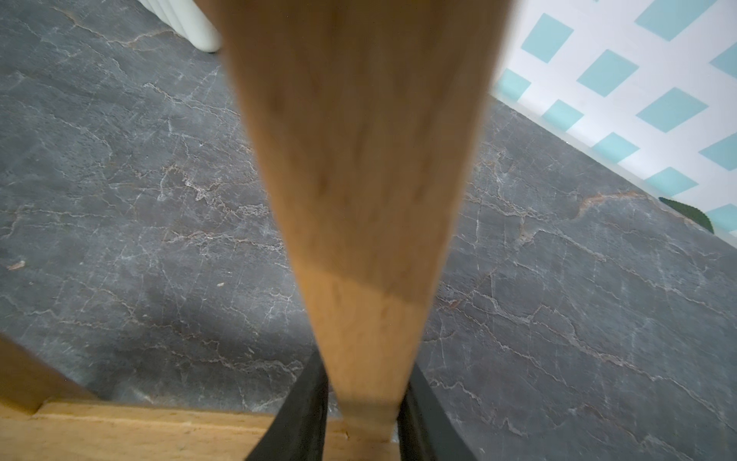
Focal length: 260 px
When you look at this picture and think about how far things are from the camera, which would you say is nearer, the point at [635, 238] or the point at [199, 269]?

point at [199, 269]

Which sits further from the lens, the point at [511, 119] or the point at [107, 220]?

point at [511, 119]

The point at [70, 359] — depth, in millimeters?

159

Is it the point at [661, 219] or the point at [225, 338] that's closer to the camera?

point at [225, 338]

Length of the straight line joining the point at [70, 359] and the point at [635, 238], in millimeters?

450

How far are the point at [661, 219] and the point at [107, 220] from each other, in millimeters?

487

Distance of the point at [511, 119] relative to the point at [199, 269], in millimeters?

326

